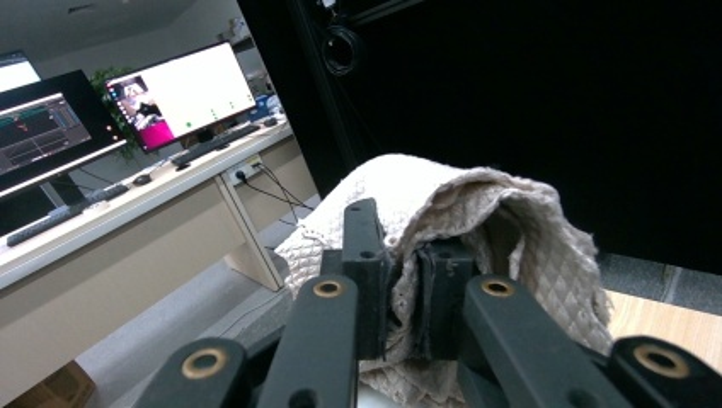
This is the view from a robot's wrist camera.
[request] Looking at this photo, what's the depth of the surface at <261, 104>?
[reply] Approximately 205.7 centimeters.
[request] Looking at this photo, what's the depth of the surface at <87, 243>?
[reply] Approximately 129.5 centimeters.
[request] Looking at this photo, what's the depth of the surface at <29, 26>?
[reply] Approximately 464.0 centimeters.
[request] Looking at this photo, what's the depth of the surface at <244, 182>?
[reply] Approximately 167.3 centimeters.
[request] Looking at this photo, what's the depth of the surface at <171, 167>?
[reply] Approximately 165.9 centimeters.
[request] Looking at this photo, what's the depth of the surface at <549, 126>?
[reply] Approximately 106.7 centimeters.
